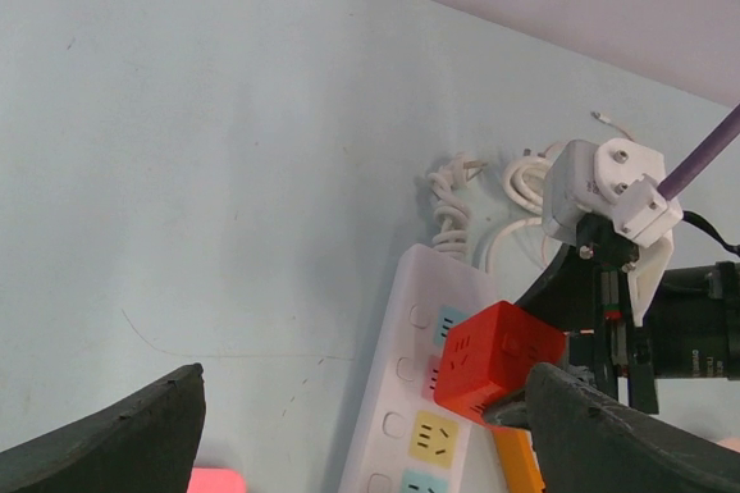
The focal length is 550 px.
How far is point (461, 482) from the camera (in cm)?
41.7
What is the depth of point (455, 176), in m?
0.49
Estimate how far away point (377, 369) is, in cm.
39.7
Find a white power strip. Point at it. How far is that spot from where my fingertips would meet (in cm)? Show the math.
Where the fingertips would meet: pixel (364, 378), depth: about 14.9 cm
White power strip: pixel (409, 444), depth: about 37.7 cm
Ahead = object depth - fingertip depth = 37.7 - 14.9 = 22.8 cm
Right of the fingertips: about 2.8 cm
Down from the fingertips: about 7.5 cm
Distance = sqrt(ahead^2 + right^2 + down^2) = sqrt(22.8^2 + 2.8^2 + 7.5^2) = 24.2 cm
